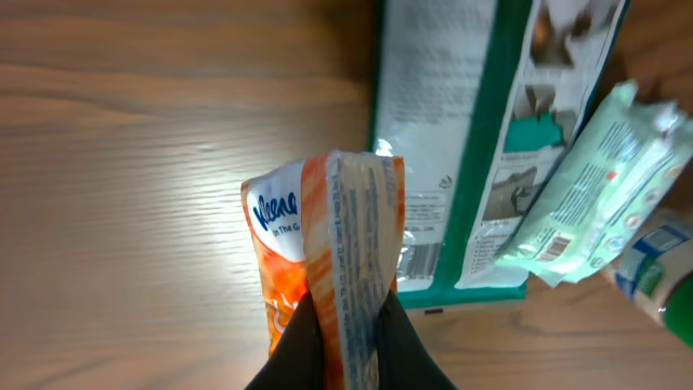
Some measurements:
(1) Is a white-green wipes packet visible? Return a boolean.
Solution: True
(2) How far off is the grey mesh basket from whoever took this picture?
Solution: Not visible
(3) What distance is the green-capped bottle from the camera at?
Solution: 20.9 centimetres
